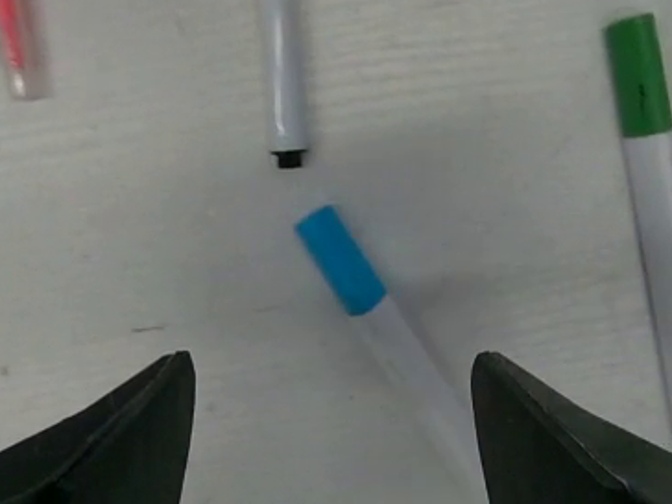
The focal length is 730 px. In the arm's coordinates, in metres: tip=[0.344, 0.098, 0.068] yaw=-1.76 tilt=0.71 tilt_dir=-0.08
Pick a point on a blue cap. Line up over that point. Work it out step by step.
Blue cap: at (342, 261)
Where the gripper would land: (349, 284)
Error right in the picture ~ -0.001 m
Error up in the picture ~ 0.007 m
Picture right, in the arm's axes = (cos(yaw), sin(yaw)) = (cos(-1.76), sin(-1.76)) = (-0.188, -0.982)
Picture up, in the arm's axes = (-sin(yaw), cos(yaw)) = (0.982, -0.188)
Move = error right * picture right + error up * picture up = -0.001 * (-0.188, -0.982) + 0.007 * (0.982, -0.188) = (0.007, 0.000) m
New position = tip + move = (0.344, 0.098) + (0.007, 0.000) = (0.351, 0.098) m
Distance to move = sqrt(0.007**2 + 0.000**2) = 0.007 m
Lined up already (within 0.02 m)? 0.007 < 0.02, so yes
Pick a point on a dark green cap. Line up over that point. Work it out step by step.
Dark green cap: at (632, 39)
Where the gripper would land: (349, 284)
Error right in the picture ~ 0.072 m
Error up in the picture ~ 0.065 m
Picture right, in the arm's axes = (cos(yaw), sin(yaw)) = (cos(-1.76), sin(-1.76)) = (-0.188, -0.982)
Picture up, in the arm's axes = (-sin(yaw), cos(yaw)) = (0.982, -0.188)
Move = error right * picture right + error up * picture up = 0.072 * (-0.188, -0.982) + 0.065 * (0.982, -0.188) = (0.050, -0.083) m
New position = tip + move = (0.344, 0.098) + (0.050, -0.083) = (0.394, 0.015) m
Distance to move = sqrt(0.050**2 + (-0.083)**2) = 0.097 m
Lined up already (within 0.02 m)? 0.097 >= 0.02, so no
